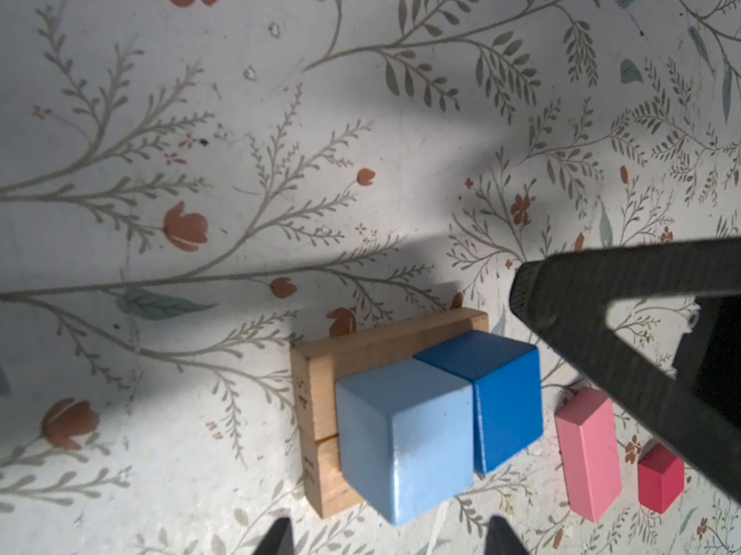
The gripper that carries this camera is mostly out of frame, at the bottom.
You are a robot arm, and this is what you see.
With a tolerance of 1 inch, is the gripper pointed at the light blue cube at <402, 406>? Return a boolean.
true

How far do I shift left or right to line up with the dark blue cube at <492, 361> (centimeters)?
right: 3.4 centimeters

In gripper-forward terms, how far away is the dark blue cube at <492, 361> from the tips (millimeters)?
50 millimeters

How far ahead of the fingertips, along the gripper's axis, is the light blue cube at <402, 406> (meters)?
0.028 meters

